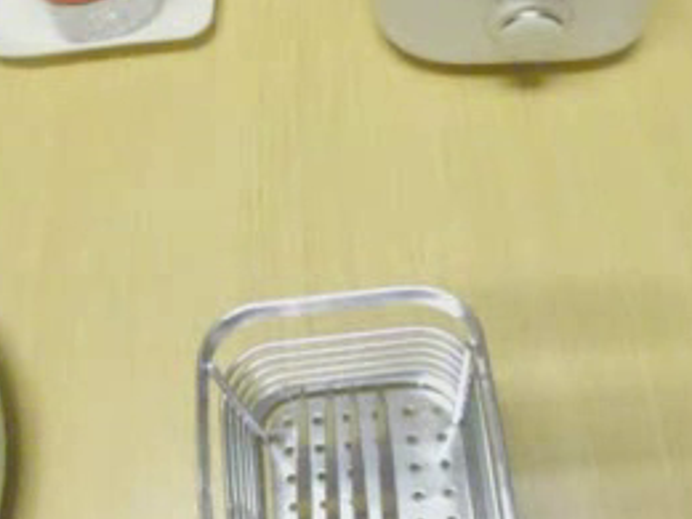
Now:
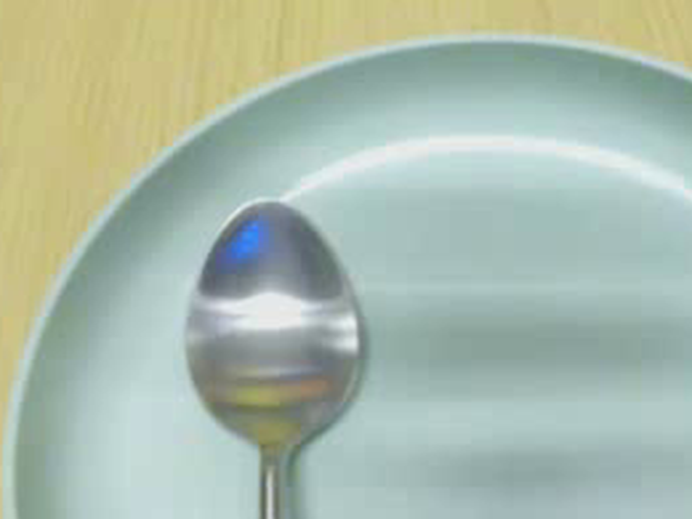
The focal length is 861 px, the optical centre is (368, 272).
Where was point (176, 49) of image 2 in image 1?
out of view
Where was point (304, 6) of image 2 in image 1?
out of view
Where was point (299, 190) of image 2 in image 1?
out of view
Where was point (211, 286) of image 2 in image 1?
out of view
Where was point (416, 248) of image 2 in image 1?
out of view
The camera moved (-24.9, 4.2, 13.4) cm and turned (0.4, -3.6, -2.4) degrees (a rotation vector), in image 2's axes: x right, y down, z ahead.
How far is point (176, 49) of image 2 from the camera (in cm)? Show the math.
In image 1: out of view, so can't triangulate
Estimated depth ~ 25.5 cm
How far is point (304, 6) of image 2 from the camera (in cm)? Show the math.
In image 1: out of view, so can't triangulate
Estimated depth ~ 26.2 cm
